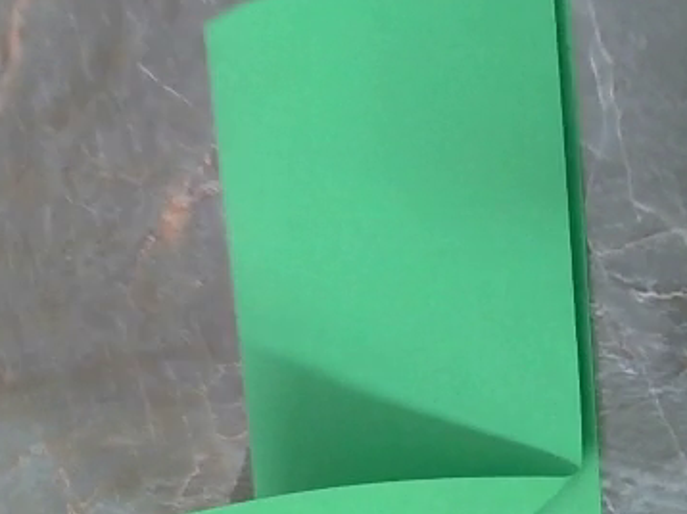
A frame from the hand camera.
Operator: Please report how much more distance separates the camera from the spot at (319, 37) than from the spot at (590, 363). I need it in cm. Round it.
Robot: ~3 centimeters
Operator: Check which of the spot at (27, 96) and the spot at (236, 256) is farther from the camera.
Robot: The spot at (27, 96)
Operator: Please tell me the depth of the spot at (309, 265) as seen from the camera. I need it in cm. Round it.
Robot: ~17 centimeters
